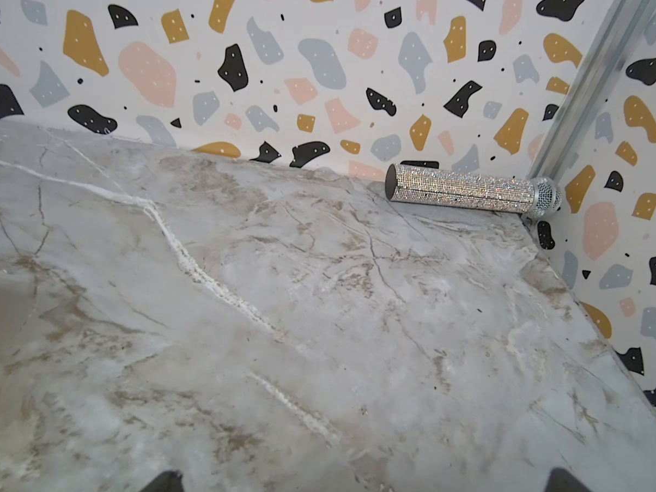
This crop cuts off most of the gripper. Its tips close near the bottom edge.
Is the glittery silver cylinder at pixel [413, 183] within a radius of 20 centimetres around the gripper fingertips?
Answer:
nope
